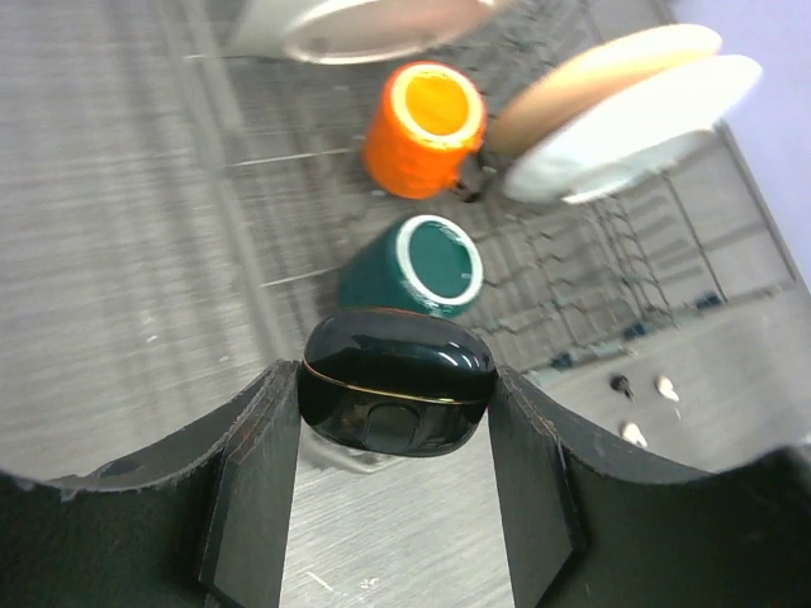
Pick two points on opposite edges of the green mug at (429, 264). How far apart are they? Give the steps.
Actual size ~ 9.7 cm
Edges: (353, 257), (482, 270)
Size in the image = sqrt((482 - 353)**2 + (270 - 257)**2) = 130 px
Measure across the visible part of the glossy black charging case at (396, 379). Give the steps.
Actual size ~ 4.0 cm
Edges: (383, 452), (409, 312)
Size in the image = sqrt((409 - 383)**2 + (452 - 312)**2) = 142 px
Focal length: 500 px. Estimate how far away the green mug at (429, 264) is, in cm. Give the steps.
Depth = focal length * actual size / size in the image = 500 * 9.7 / 130 = 37.3 cm
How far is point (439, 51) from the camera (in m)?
0.568
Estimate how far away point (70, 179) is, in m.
0.394
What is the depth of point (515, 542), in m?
0.107
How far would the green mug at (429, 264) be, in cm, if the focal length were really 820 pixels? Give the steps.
Depth = focal length * actual size / size in the image = 820 * 9.7 / 130 = 61.2 cm
